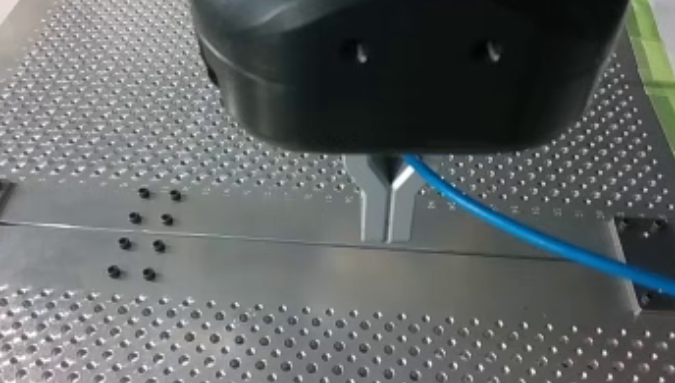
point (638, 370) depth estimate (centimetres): 46
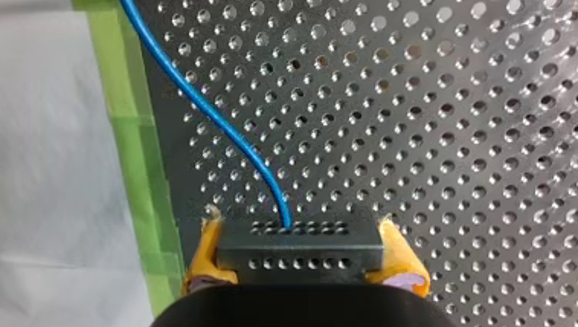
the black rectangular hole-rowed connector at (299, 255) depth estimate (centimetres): 11
